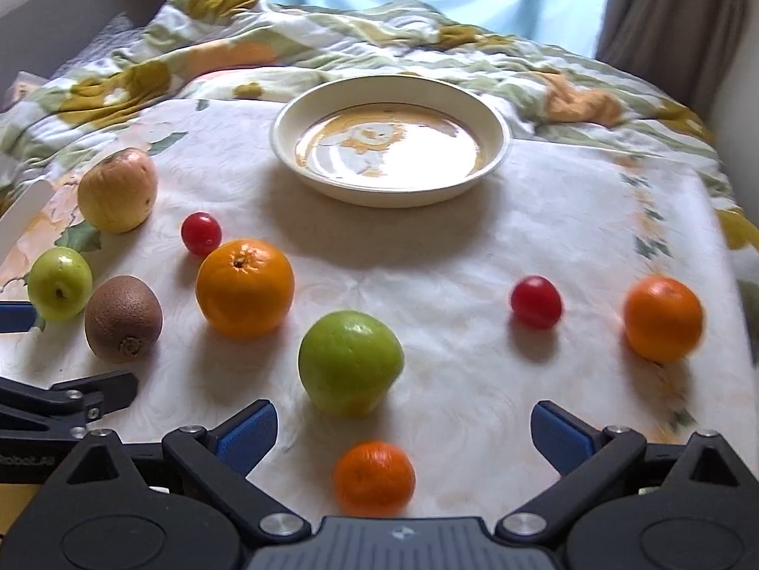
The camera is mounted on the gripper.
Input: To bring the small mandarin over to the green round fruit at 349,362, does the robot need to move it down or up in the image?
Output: Up.
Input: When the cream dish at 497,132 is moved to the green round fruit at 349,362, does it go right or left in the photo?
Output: Left.
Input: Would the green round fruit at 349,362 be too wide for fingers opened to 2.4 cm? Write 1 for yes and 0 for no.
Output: 1
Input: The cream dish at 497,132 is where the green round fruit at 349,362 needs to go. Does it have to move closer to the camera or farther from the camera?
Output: Farther.
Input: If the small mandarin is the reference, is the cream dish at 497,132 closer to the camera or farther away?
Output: Farther.
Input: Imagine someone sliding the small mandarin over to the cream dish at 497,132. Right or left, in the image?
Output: Right.
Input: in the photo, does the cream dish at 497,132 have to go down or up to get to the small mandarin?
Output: Down.
